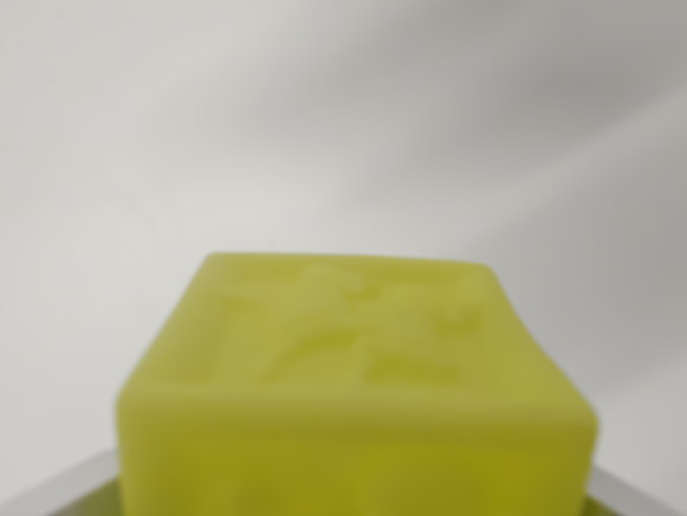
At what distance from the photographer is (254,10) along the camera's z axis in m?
0.277

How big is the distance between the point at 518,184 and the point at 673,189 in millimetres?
77

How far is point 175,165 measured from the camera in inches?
11.72

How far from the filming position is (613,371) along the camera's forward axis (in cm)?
32.6

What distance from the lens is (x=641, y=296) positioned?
1.030ft

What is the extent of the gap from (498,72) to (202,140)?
14.5cm

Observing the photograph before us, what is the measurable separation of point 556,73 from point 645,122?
0.164 feet

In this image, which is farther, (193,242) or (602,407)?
(602,407)

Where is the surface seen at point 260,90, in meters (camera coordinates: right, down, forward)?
(-0.039, -0.080, 0.287)

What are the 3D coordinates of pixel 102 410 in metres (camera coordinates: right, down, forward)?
(-0.135, 0.085, 0.338)

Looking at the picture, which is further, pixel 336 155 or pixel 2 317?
pixel 2 317

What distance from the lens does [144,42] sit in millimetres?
282

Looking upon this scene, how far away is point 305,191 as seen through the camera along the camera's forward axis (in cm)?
30.0

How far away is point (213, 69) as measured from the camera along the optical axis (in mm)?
284

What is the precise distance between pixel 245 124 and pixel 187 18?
0.175ft

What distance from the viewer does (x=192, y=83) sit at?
11.28 inches

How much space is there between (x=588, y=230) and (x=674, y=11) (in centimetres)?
10.7

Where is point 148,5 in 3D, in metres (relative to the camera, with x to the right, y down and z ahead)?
(-0.089, -0.116, 0.277)

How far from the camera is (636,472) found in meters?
0.344

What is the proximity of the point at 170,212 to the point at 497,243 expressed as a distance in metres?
0.167
